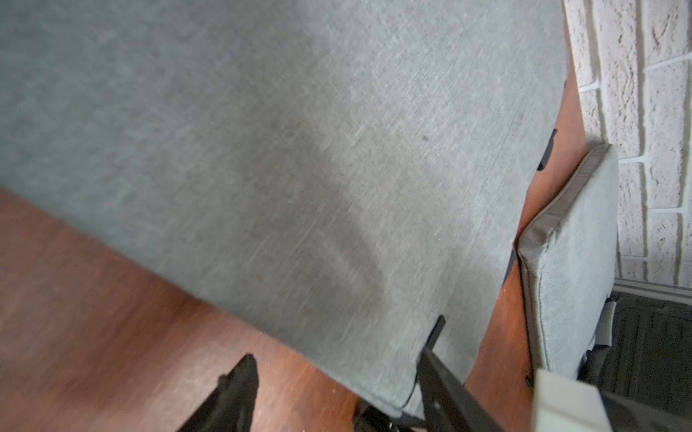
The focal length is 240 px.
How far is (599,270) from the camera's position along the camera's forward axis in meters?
0.38

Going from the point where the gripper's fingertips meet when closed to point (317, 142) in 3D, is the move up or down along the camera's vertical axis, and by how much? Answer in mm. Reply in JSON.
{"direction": "up", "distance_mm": 82}

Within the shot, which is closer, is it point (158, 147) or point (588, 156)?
point (158, 147)

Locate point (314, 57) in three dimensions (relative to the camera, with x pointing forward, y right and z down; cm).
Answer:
(10.5, -1.2, -6.6)

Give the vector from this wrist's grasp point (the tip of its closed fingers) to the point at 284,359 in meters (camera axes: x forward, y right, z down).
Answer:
(0.041, -0.033, 0.024)

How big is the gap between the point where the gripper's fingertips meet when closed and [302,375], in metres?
0.07

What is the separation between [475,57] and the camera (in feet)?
0.54

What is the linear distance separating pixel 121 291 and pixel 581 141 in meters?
0.61

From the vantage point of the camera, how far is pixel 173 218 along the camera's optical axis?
3.57 inches

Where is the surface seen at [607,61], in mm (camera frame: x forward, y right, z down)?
(374, 410, -230)

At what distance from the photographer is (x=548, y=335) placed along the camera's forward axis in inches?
11.41

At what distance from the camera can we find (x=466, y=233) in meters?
0.18

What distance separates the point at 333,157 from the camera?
0.11 metres

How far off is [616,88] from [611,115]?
0.05 m

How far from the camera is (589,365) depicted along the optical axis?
0.35 metres

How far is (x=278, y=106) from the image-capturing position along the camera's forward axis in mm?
99

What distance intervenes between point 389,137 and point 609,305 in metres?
0.55

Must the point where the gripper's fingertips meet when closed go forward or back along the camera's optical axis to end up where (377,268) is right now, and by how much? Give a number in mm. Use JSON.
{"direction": "forward", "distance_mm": 38}

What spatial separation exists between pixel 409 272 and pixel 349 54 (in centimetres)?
11.3

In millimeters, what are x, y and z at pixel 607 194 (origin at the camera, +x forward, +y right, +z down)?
(383, 422, -37)

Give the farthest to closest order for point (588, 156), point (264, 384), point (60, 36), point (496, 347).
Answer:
1. point (588, 156)
2. point (496, 347)
3. point (264, 384)
4. point (60, 36)

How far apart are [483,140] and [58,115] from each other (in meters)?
0.22

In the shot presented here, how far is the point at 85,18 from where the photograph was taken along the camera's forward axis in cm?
7.1

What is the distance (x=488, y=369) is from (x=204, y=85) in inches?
13.33

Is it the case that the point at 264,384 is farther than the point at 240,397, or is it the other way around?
the point at 264,384

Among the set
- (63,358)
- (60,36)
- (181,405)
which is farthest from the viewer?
(181,405)
